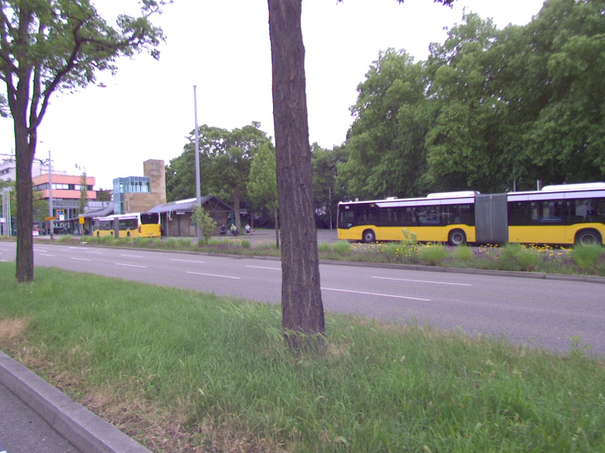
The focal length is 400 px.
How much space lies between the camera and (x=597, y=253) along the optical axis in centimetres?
1243

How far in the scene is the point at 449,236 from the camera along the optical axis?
23.4 meters

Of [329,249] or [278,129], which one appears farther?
[329,249]

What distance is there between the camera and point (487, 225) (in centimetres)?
2210

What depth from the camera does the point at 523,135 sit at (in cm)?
2222

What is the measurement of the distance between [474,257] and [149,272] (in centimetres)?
1175

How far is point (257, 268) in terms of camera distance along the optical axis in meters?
15.9

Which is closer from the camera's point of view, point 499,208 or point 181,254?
point 499,208

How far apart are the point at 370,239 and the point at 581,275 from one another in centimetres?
1571

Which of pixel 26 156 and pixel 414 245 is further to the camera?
pixel 414 245

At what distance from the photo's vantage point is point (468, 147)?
25.1 m

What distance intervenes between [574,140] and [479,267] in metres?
12.4

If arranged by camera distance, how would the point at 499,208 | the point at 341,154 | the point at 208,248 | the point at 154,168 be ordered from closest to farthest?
the point at 499,208, the point at 208,248, the point at 341,154, the point at 154,168

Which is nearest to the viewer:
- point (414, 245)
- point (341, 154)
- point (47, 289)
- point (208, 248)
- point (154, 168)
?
point (47, 289)

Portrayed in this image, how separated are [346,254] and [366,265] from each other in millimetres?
1799

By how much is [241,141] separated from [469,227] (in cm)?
2632

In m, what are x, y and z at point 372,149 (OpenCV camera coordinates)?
(5.46, -5.88, 31.43)

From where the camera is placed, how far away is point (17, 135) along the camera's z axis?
943 cm

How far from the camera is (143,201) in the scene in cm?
6043

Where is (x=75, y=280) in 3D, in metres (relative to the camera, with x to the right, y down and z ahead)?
(-6.09, 1.41, 10.42)

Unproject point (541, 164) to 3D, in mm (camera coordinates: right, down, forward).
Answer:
(12814, -3243, 22129)

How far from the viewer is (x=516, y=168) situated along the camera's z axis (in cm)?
2488

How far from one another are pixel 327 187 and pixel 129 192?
29.8 m
